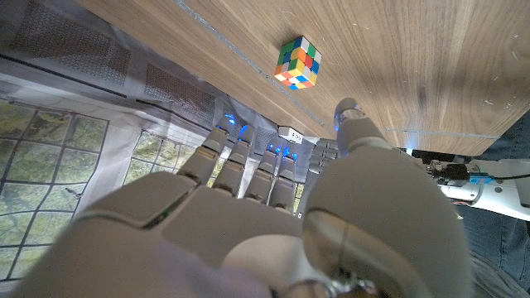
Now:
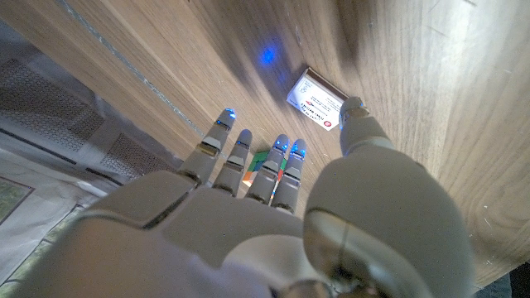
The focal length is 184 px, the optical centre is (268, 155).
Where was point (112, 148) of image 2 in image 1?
[147, 78]
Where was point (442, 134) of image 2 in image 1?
out of view
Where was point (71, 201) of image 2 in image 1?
[138, 127]
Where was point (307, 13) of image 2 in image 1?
out of view
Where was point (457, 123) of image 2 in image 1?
out of view
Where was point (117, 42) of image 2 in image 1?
out of view
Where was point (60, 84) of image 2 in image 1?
[79, 21]
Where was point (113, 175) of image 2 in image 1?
[157, 102]
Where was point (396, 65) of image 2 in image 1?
out of view
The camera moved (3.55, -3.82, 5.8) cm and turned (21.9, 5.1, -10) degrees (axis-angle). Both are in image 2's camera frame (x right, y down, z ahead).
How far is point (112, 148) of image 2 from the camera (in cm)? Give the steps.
Match in image 1: (147, 78)
Lens distortion: small, but non-square pixels can throw off triangulation
Depth ~ 44.2 cm
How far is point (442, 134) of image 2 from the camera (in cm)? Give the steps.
Match in image 1: out of view, so can't triangulate
Depth ~ 15.9 cm
